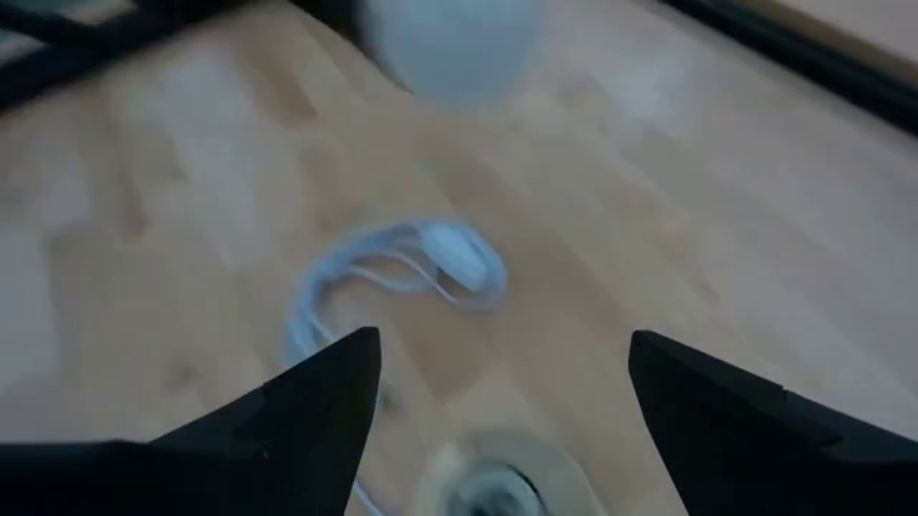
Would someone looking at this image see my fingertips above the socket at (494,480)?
yes
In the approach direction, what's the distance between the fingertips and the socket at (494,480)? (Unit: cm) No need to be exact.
10
